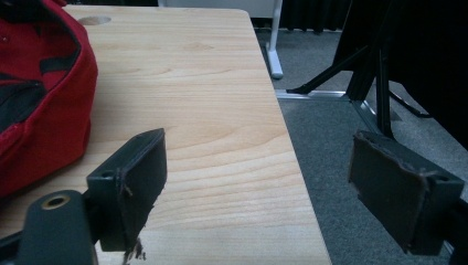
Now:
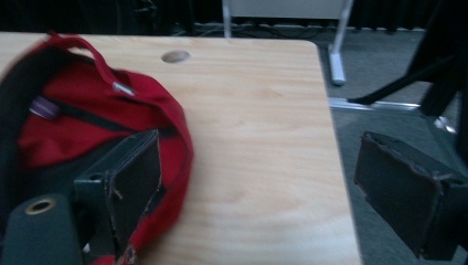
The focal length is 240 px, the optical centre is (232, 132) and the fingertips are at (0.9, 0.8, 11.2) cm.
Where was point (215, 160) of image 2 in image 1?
[137, 103]
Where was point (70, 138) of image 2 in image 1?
out of view
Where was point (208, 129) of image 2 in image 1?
[129, 77]
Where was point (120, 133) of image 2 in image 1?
[8, 81]
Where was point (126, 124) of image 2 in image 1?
[14, 73]
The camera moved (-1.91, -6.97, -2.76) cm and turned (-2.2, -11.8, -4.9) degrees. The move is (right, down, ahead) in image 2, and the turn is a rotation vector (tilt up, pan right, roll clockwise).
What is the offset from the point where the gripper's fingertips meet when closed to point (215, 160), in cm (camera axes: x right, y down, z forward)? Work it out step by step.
Same point in image 1: (137, 103)
Lens distortion: small
Corrected for the turn = (137, 103) rotated by (2.2, 11.8, 4.9) degrees = (193, 90)
Disparity in y = 90 - 160 = -70 px
Pixels from centre = 90 - 132 = -42 px
Depth = (focal length × move down - pixels from centre × move ahead) / disparity = (240 × (-6.97) - (-42) × (-2.76)) / (-70) = (-1672.8 - 115.92) / (-70) = -1788.72 / (-70) = 25.6 cm
Right of the camera = (x - centre x) × depth / focal length = (215 - 232) × 25.6 / 240 = -1.8 cm
Down from the camera = (y - centre y) × depth / focal length = (160 - 132) × 25.6 / 240 = 3.0 cm
From the fingertips = (right, down, depth) - fingertips = (-1.8, 3.0, 25.6) - (0.9, 0.8, 11.2) = (-2.7, 2.2, 14.4) cm
Between the fingers? no
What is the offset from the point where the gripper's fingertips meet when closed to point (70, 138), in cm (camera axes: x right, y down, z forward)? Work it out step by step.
Same point in image 1: out of view, so can't triangulate
Depth ≈ 27.2 cm
Right of the camera ≈ -18.6 cm
Down from the camera ≈ 0.7 cm
From the fingertips = (right, down, depth) - fingertips = (-18.6, 0.7, 27.2) - (0.9, 0.8, 11.2) = (-19.5, -0.1, 16.0) cm
Between the fingers? no
